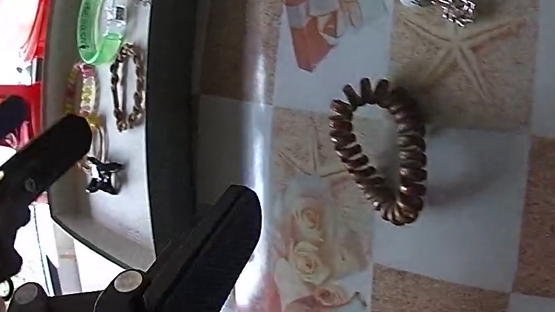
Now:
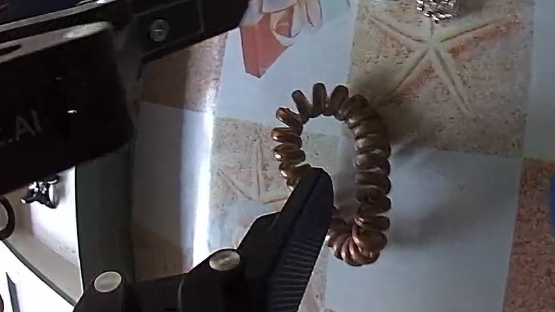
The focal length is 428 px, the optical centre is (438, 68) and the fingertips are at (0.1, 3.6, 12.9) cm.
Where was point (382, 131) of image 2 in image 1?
[418, 116]
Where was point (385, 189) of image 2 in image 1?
[421, 163]
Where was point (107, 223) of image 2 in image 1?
[175, 201]
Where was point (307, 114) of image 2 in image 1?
[356, 103]
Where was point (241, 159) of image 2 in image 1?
[299, 142]
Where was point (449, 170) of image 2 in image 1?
[472, 145]
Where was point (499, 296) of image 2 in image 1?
[514, 248]
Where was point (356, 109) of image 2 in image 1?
[396, 99]
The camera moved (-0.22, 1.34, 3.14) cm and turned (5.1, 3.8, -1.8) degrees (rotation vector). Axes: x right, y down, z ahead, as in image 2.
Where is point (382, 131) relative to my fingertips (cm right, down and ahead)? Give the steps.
In image 1: (418, 116)
Lens distortion: small
Corrected for the turn = (418, 116) rotated by (-5.1, -3.8, 1.8) degrees = (387, 154)
Disparity in y = 154 - 131 = 23 px
Pixels from centre = 154 - 68 = 86 px
Depth = (focal length * move down - pixels from centre * move ahead) / disparity = (428 * 1.34 - 86 * 3.14) / 23 = (573.52 - 270.04) / 23 = 303.48 / 23 = 13.2 cm
Right of the camera = (x - centre x) * depth / focal length = (382 - 438) * 13.2 / 428 = -1.7 cm
Down from the camera = (y - centre y) * depth / focal length = (131 - 68) * 13.2 / 428 = 1.9 cm
Offset = (right, down, depth) - fingertips = (-1.7, 1.9, 13.2) - (0.1, 3.6, 12.9) = (-1.8, -1.7, 0.3) cm
Is that point where the fingertips would close? maybe
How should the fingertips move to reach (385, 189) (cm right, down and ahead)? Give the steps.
In image 1: (421, 163)
Lens distortion: too large to triangulate
Estimated depth: about 12.7 cm
Right of the camera = (x - centre x) * depth / focal length = (385 - 438) * 12.7 / 428 = -1.6 cm
Down from the camera = (y - centre y) * depth / focal length = (189 - 68) * 12.7 / 428 = 3.6 cm
Offset = (right, down, depth) - fingertips = (-1.6, 3.6, 12.7) - (0.1, 3.6, 12.9) = (-1.7, 0.0, -0.2) cm
Is that point where the fingertips would close? yes
